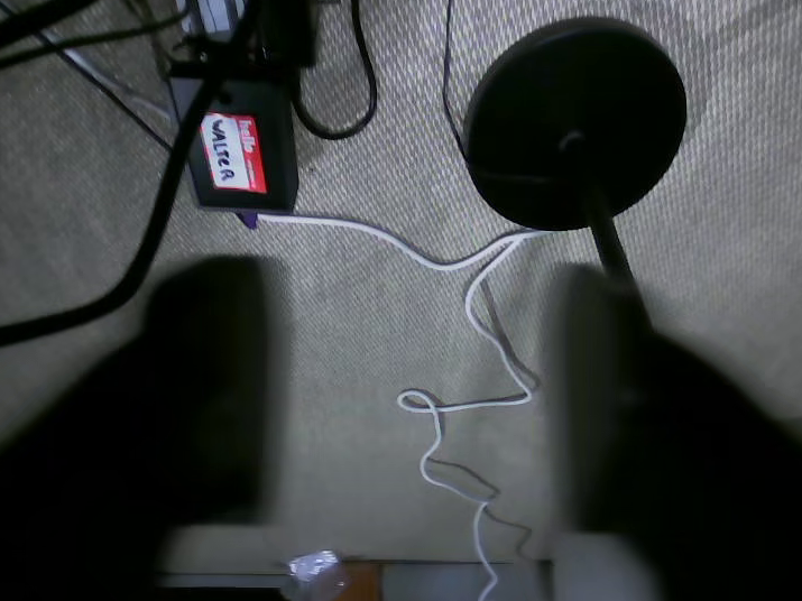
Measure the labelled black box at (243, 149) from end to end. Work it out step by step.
Physical span ≈ 12.7 cm
Edges: (243, 76), (243, 211)
Apparent span = 211 − 76 = 135 px
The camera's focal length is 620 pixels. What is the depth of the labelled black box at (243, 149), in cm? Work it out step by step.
Distance = focal length × physical span / apparent span = 620 × 12.7 / 135 = 58.3 cm
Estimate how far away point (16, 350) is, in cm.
92.4
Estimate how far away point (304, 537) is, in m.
1.45
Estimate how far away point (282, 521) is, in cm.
138.1
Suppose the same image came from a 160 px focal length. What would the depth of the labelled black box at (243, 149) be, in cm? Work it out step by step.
Distance = focal length × physical span / apparent span = 160 × 12.7 / 135 = 15.1 cm
